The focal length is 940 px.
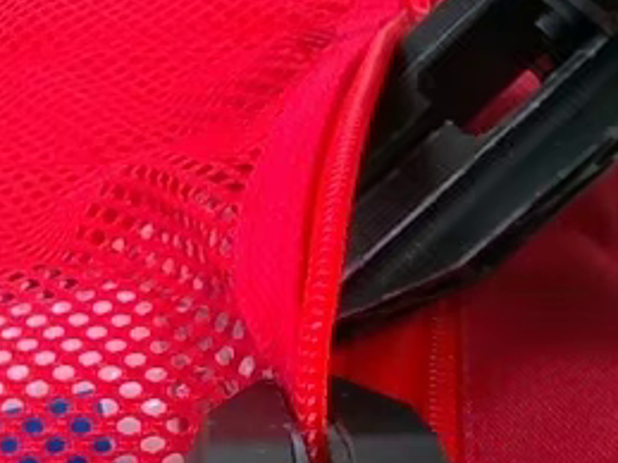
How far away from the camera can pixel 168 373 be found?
120 mm

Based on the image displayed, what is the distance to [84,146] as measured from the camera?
0.18 m

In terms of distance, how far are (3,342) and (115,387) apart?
0.02m

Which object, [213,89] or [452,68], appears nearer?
[452,68]

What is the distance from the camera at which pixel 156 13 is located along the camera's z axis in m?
0.22

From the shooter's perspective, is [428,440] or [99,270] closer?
[428,440]

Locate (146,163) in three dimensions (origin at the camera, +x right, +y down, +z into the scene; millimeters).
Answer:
(-27, -11, 156)

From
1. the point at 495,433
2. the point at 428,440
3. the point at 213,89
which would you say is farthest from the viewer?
the point at 213,89

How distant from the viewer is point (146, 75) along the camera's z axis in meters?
0.20

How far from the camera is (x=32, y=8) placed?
22.6 cm

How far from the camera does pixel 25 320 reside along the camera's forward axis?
0.426 ft

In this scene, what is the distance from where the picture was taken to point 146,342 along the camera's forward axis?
125 mm

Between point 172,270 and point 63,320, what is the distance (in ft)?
0.06

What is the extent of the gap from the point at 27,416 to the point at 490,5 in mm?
91

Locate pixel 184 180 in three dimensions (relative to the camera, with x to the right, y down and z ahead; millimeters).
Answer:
(-20, -8, 147)

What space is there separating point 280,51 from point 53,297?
0.287 feet

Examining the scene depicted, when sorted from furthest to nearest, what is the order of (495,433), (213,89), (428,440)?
(213,89) > (495,433) > (428,440)

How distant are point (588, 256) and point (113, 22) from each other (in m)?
0.12

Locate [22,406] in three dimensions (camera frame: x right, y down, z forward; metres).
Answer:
(-0.037, 0.023, 0.117)

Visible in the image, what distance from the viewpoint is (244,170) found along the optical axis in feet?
0.48

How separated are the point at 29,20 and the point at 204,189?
10.4 centimetres

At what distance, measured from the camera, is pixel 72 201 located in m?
0.16
